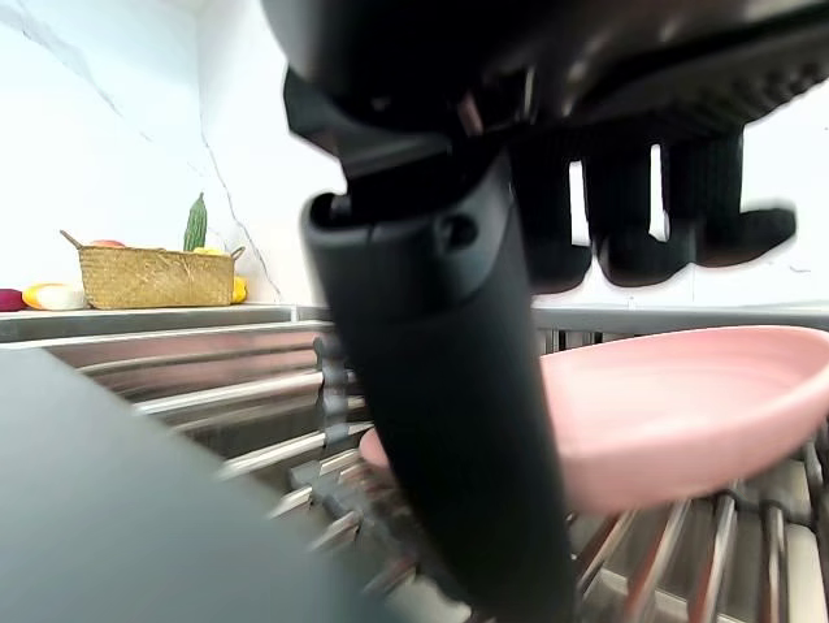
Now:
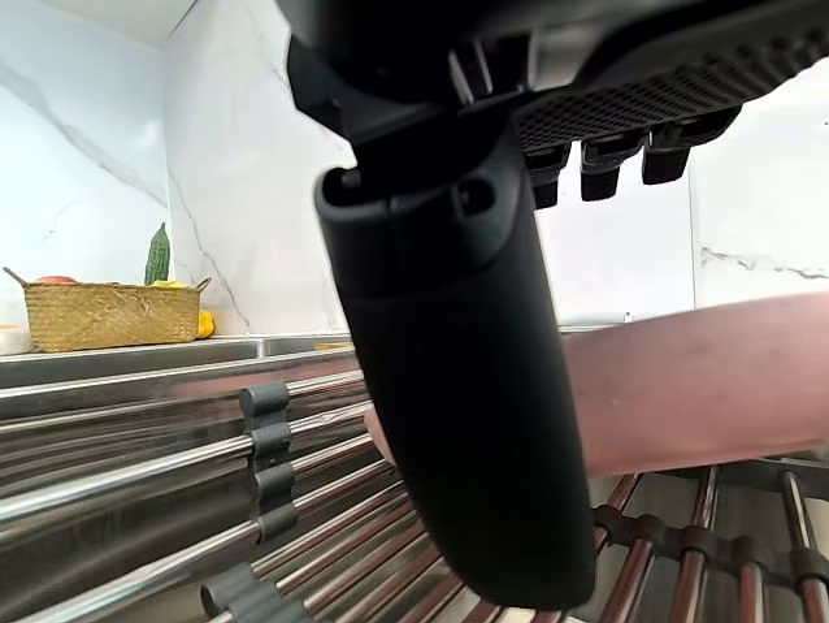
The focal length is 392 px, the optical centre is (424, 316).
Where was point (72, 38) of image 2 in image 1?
[113, 6]
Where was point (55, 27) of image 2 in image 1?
out of view
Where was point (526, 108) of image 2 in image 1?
on the gripper
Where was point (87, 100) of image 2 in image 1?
[128, 69]
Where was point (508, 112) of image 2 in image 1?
on the gripper
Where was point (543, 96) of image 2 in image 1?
on the gripper
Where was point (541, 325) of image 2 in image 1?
on the gripper
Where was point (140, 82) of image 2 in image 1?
[177, 51]
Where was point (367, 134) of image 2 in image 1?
on the gripper
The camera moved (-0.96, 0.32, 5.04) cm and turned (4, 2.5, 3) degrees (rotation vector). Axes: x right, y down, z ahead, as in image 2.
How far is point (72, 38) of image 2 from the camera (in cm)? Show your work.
In image 1: (113, 6)
Lens distortion: too large to triangulate
Depth by eye ≈ 82.4 cm
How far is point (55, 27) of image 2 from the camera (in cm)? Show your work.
In image 1: out of view, so can't triangulate
Depth by eye ≈ 80.2 cm
